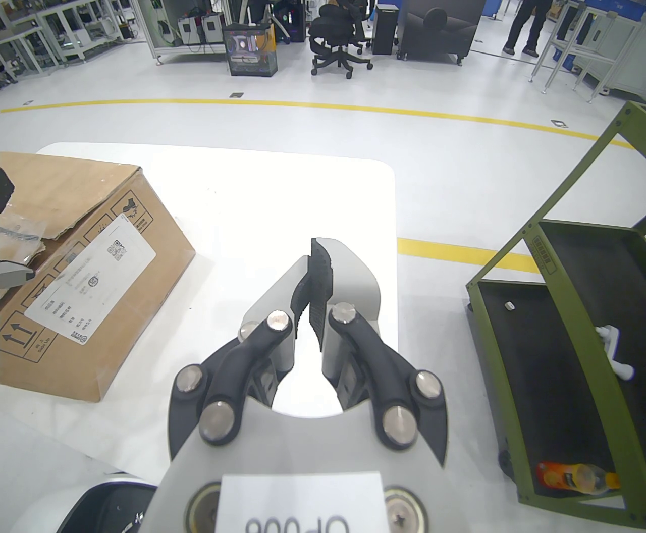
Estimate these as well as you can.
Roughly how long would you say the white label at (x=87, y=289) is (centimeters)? Maybe 13.1 centimetres.
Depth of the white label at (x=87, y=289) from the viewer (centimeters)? About 24.9 centimetres from the camera.
